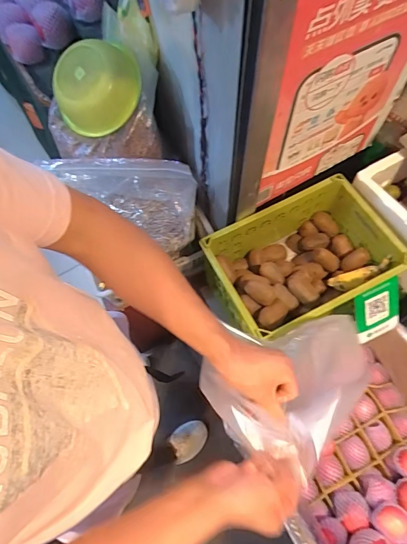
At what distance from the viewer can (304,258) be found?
1052 mm

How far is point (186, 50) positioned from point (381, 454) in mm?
1085

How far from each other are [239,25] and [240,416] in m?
0.543

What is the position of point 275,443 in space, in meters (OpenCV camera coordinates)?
(0.089, 0.212, 0.454)

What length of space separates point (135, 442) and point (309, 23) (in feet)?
2.191

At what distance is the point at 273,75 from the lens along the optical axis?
569mm

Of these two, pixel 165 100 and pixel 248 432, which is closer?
pixel 248 432

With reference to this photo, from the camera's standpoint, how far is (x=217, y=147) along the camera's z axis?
842 mm

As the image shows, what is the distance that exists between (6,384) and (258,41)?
0.539 meters

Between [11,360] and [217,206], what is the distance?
0.763 metres

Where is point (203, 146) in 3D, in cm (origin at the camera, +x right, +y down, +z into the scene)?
(-0.1, -29.6, 86.2)

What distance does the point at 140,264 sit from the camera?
43.6cm

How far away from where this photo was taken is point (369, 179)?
0.945 metres

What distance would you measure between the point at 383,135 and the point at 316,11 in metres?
0.795

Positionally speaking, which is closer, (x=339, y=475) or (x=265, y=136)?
(x=265, y=136)

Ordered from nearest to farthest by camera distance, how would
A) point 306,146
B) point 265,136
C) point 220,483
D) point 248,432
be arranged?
point 220,483, point 248,432, point 265,136, point 306,146

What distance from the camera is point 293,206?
0.969 meters

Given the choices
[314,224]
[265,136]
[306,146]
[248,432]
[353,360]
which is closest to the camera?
[248,432]

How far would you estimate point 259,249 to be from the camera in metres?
1.073

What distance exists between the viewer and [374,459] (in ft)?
3.215

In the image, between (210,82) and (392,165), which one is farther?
(392,165)

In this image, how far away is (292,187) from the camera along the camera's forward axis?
3.433 ft

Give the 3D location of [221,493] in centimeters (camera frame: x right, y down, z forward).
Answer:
(2.0, 24.9, 41.2)
